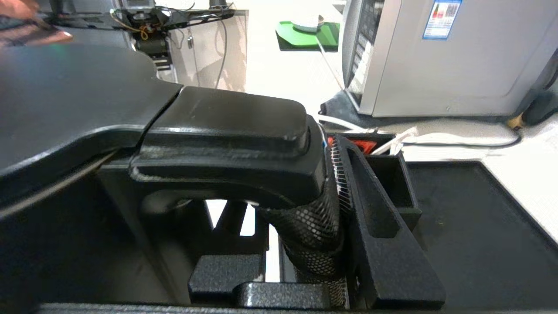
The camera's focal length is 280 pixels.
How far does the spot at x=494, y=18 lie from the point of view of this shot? 45.7 cm.
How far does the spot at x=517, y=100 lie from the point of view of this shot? 57.3 cm.
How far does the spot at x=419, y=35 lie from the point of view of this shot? 46.4 cm.
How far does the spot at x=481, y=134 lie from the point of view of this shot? 57.2 cm.
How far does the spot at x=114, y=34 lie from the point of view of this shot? 122.6 cm.
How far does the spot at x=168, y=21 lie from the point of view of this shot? 124.7 cm.
